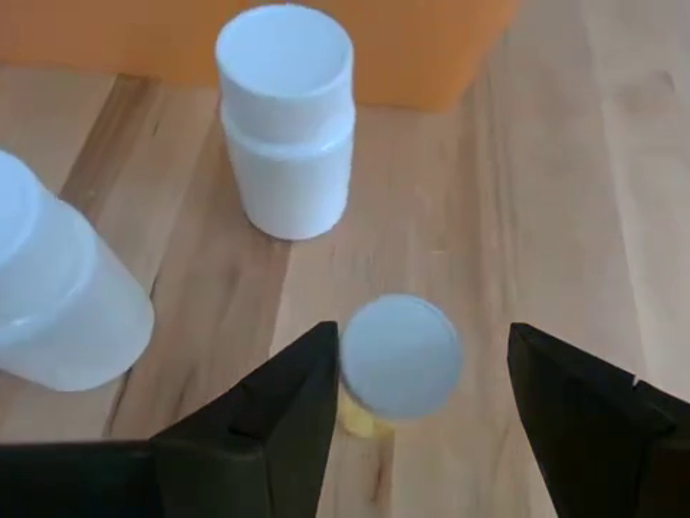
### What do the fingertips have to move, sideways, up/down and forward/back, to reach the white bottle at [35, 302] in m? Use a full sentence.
To touch the white bottle at [35, 302], the robot must shift its gripper 0.086 m to the left, 0.012 m up and 0.006 m back.

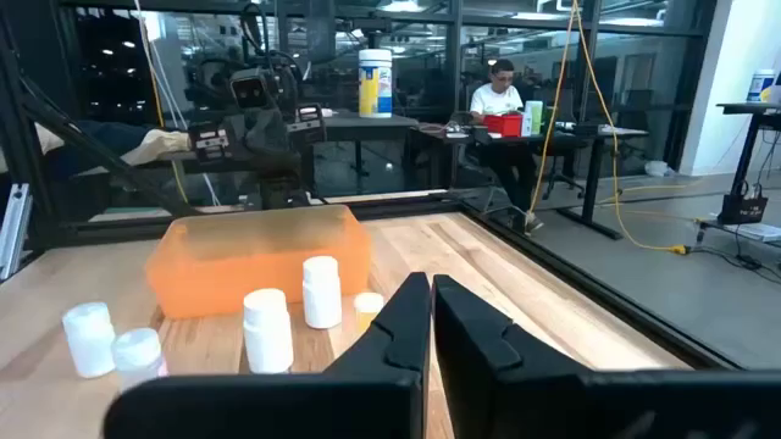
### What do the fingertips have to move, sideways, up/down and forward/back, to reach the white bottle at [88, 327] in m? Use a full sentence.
To touch the white bottle at [88, 327], the robot must shift its gripper 0.279 m to the left, 0.151 m down and 0.190 m forward.

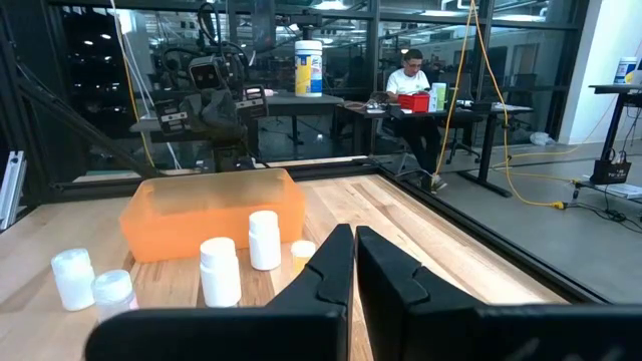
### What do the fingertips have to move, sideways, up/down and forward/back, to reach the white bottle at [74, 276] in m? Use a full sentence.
To touch the white bottle at [74, 276], the robot must shift its gripper 0.279 m to the left, 0.160 m down and 0.189 m forward.

